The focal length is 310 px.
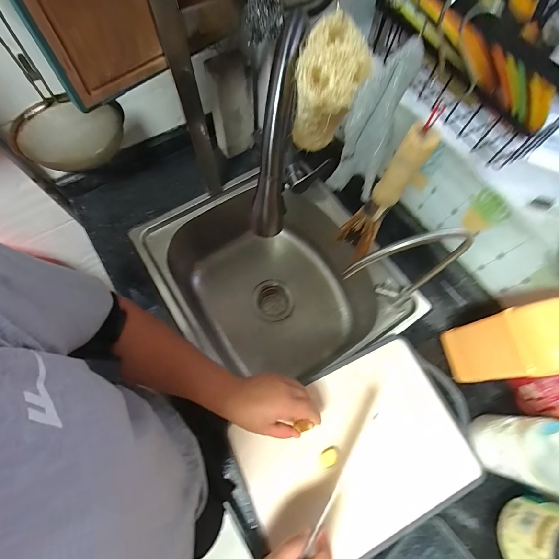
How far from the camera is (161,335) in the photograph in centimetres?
39.7

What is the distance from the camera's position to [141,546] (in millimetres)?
231

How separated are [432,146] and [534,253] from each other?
11.51 inches

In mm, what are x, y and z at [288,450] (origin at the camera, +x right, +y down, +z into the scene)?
(13, 257, 478)

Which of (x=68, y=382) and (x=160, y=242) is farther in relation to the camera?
(x=160, y=242)

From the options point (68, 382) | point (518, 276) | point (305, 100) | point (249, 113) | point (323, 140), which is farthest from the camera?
point (249, 113)

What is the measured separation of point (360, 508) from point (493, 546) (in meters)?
0.194

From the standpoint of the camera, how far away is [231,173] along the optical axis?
26.79 inches

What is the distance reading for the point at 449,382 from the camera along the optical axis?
521mm

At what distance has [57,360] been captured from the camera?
22.4 cm

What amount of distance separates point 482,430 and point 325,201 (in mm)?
517

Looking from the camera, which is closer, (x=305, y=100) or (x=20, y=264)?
(x=20, y=264)

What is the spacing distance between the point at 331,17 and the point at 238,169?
16.77 inches

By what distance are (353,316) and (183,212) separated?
476mm

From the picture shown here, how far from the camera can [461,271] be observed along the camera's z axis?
561 mm

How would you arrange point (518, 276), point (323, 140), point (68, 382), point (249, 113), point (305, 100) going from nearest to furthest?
point (68, 382) < point (305, 100) < point (323, 140) < point (518, 276) < point (249, 113)

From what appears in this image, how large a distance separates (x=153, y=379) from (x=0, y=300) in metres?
0.220

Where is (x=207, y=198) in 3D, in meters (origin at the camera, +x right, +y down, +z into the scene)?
(-0.155, -0.176, 0.650)

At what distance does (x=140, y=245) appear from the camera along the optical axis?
587mm

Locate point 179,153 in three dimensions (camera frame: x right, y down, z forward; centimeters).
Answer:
(-22.4, -28.5, 67.8)

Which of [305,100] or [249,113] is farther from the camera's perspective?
[249,113]

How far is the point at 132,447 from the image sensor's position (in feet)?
0.809

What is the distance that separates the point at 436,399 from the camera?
51.6 cm
